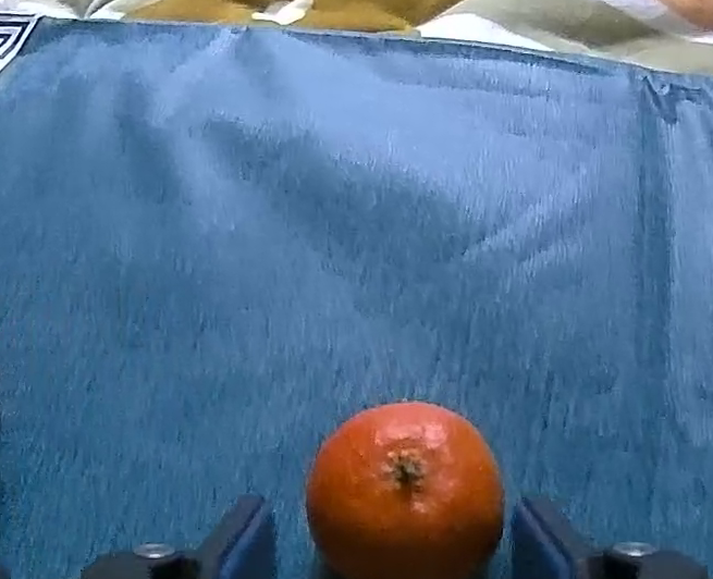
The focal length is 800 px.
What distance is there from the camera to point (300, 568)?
161 mm

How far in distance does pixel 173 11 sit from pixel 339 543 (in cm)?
55.7

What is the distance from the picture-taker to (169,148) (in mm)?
236

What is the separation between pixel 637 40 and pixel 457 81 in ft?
1.26

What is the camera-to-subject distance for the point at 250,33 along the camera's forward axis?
268 millimetres

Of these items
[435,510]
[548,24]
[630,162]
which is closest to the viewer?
[435,510]

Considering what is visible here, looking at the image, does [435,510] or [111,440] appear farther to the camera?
[111,440]

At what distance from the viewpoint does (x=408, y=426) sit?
0.489 ft

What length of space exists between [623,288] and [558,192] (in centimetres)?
3.5

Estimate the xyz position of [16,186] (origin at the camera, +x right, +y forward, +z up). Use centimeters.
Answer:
(-10.3, 23.2, 3.2)

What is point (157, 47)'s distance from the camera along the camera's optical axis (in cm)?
26.7

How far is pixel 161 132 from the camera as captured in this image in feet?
0.79

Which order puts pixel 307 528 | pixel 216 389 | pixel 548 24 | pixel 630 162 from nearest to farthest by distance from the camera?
pixel 307 528 < pixel 216 389 < pixel 630 162 < pixel 548 24

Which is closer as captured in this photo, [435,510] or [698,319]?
[435,510]

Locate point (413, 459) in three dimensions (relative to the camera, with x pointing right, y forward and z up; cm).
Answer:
(1.0, 14.4, -3.0)

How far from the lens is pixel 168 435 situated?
18.1 cm

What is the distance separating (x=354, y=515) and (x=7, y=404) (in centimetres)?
9.9

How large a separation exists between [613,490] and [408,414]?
0.170 feet

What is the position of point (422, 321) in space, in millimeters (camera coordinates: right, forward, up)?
(16, 195, -8)

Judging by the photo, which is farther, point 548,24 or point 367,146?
point 548,24

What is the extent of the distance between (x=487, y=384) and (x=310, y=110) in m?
0.10

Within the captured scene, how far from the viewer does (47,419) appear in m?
0.18

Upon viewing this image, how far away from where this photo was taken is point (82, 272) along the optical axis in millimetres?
211
